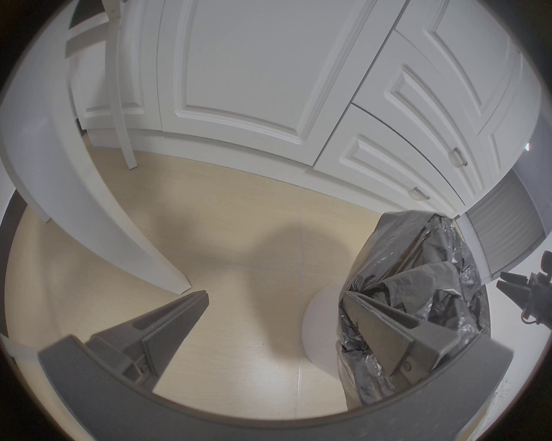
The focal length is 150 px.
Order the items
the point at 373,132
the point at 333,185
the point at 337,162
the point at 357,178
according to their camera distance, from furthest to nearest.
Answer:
the point at 333,185, the point at 357,178, the point at 337,162, the point at 373,132

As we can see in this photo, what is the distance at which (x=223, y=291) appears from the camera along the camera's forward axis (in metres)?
0.236

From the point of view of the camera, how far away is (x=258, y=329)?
0.218 meters

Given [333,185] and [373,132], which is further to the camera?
[333,185]

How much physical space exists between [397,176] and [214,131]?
0.510m

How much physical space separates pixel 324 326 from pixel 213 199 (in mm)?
357

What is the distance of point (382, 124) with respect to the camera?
9.78 inches

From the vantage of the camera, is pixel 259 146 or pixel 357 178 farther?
pixel 357 178

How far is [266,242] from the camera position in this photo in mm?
313

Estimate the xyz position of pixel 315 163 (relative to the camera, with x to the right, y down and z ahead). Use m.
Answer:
(0.102, -0.149, 0.362)

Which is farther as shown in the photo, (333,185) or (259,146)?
(333,185)

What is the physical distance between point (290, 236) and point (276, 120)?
258 millimetres

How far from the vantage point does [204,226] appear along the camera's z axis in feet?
0.950

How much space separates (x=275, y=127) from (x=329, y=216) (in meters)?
0.275

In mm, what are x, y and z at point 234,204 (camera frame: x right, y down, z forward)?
(-97, -39, 342)

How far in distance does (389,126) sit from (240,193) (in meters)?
0.390

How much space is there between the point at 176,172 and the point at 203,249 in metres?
0.234

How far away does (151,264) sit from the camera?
100 millimetres

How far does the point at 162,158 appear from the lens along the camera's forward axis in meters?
0.349

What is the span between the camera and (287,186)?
16.89 inches

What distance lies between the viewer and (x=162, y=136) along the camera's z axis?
1.006 feet

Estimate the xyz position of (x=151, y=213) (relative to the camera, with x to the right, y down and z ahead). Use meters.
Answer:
(-0.269, -0.015, 0.264)

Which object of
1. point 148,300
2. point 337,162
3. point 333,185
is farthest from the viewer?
point 333,185
